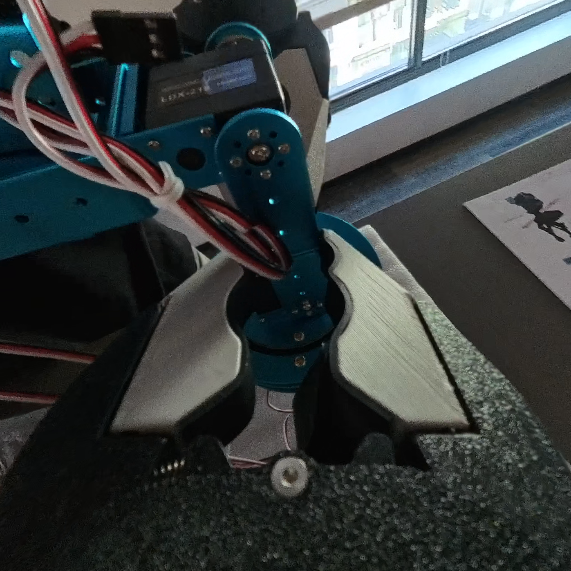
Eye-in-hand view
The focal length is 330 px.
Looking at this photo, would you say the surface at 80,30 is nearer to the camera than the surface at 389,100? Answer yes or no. yes
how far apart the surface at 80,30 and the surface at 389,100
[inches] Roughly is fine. 84
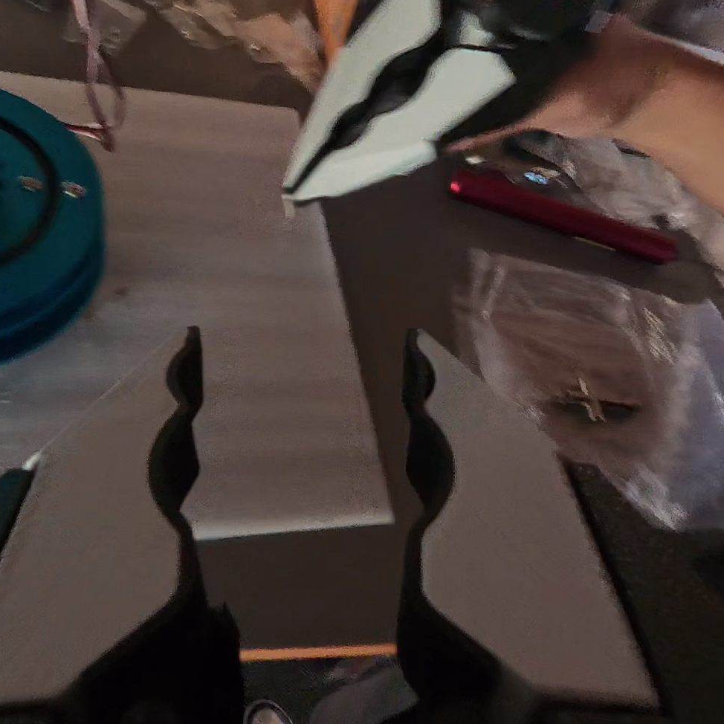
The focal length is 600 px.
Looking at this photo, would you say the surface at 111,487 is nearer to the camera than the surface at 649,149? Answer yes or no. yes
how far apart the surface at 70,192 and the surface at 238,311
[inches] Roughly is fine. 4
